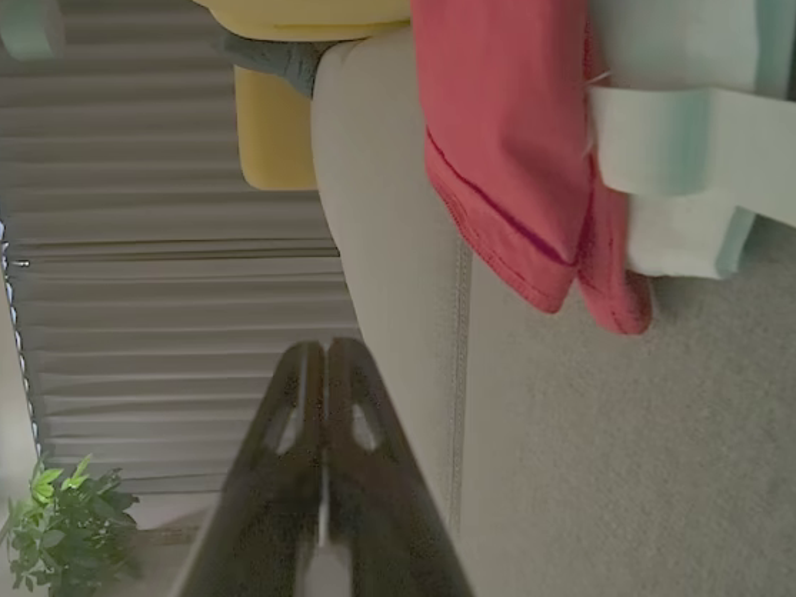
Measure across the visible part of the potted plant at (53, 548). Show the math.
Physical span ≈ 73.2 cm
Edges: (16, 582), (121, 490)
Span in the image = sqrt((121 - 16)^2 + (582 - 490)^2) = 140 px
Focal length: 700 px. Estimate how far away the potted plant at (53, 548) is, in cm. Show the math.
Depth = focal length * physical span / span in the image = 700 * 73.2 / 140 = 366.0 cm
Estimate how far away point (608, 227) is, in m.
0.189
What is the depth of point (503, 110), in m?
0.178
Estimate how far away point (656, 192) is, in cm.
16.5
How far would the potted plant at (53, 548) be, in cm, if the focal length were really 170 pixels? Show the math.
Depth = focal length * physical span / span in the image = 170 * 73.2 / 140 = 88.9 cm
